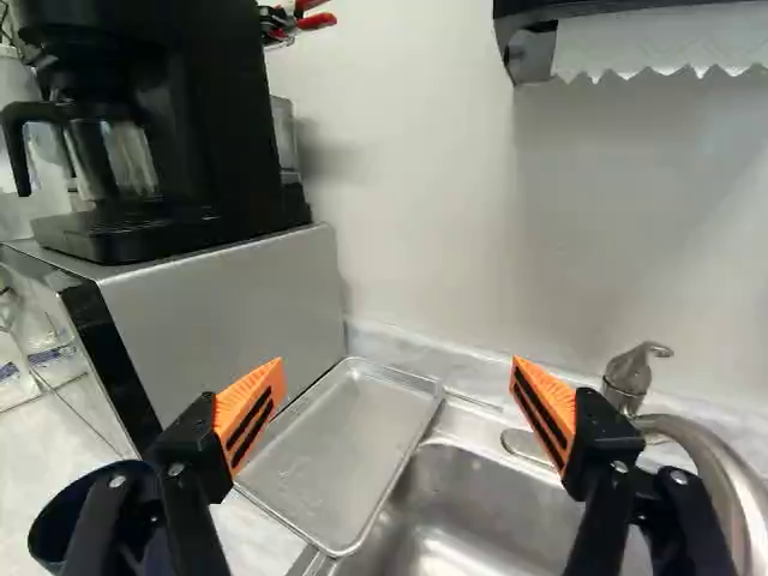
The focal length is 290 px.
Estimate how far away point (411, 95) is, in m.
0.455
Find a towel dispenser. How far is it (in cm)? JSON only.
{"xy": [647, 42], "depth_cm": 20.0}
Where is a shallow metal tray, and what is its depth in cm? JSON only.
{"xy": [348, 450], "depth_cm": 46.9}
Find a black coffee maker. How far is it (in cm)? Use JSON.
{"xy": [132, 132], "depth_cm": 38.3}
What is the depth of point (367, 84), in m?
0.477
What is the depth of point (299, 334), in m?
0.509
